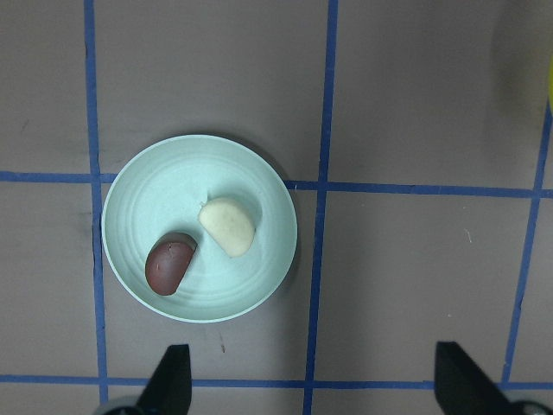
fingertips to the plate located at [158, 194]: 310 millimetres
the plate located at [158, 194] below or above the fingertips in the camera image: above
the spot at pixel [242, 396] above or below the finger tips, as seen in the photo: below
